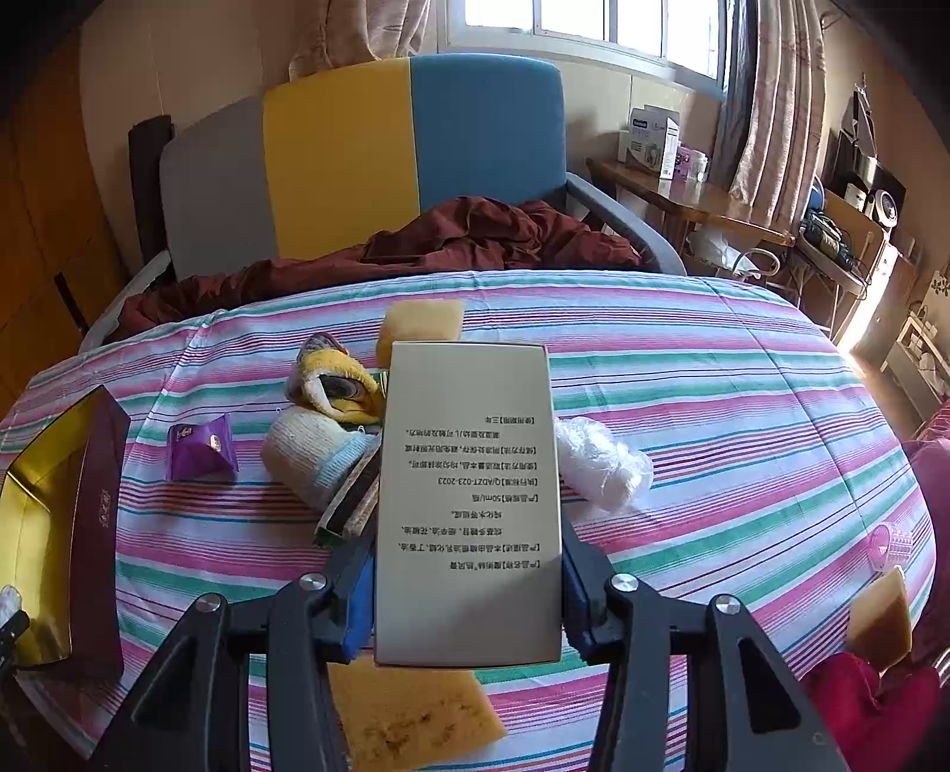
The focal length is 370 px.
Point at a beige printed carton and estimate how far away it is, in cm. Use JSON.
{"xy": [469, 499], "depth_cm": 9.3}
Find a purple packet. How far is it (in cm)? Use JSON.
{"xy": [202, 449], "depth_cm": 20.8}
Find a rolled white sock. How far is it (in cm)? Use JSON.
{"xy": [312, 461], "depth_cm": 19.4}
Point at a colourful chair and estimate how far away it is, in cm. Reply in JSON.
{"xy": [357, 155], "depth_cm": 66.1}
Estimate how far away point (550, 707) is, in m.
0.136
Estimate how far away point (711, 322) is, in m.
0.349
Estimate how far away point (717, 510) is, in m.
0.204
